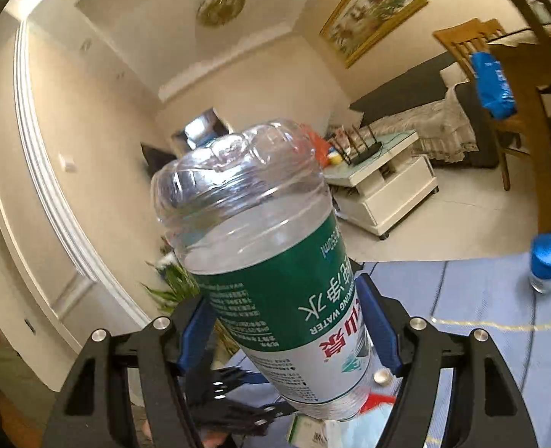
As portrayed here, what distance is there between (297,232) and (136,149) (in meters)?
2.12

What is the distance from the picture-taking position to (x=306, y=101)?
319.5 cm

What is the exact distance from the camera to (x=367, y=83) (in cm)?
263.3

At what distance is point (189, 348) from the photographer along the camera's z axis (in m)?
0.07

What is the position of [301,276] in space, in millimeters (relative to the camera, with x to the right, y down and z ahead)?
(9, 18, 79)

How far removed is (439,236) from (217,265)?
4.042ft

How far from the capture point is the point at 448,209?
3.499 feet

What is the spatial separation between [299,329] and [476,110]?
4.985ft

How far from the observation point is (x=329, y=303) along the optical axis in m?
0.09

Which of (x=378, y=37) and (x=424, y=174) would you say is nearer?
(x=424, y=174)

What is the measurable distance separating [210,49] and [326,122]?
6.788 ft

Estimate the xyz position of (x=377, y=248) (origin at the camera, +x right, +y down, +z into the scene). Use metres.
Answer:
(0.587, 0.148, 1.266)

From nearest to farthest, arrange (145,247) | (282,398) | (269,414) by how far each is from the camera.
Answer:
(269,414)
(282,398)
(145,247)

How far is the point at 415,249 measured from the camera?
1.03 meters

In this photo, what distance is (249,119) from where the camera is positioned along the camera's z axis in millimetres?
3187

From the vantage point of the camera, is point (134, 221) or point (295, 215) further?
point (134, 221)

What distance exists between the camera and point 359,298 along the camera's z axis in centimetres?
10.4

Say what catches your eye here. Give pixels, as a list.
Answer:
- table (542, 365)
- blue-capped jar (547, 264)
- water bottle (270, 268)
